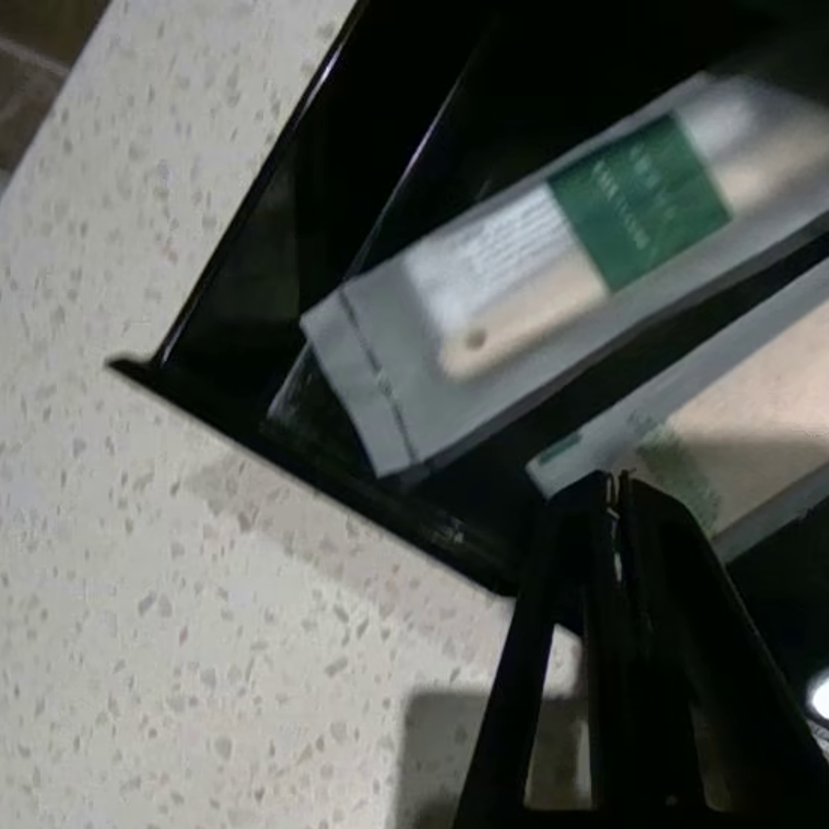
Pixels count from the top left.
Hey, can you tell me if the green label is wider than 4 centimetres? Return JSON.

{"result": false}

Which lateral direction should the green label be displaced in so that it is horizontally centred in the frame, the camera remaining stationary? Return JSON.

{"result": "left"}

